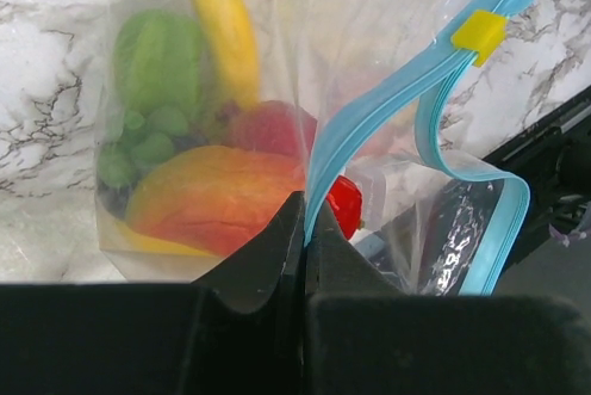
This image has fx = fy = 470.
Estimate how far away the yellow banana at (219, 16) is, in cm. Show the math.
Actual span ≈ 3.2 cm
Edge pixels: (201, 22), (245, 8)
Apparent span = √((245 − 201)² + (22 − 8)²) = 46 px
Depth = focal length × actual span ÷ apparent span = 470 × 3.2 ÷ 46 = 32.7 cm
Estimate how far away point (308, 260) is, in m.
0.095
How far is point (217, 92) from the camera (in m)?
0.303
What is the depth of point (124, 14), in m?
0.302
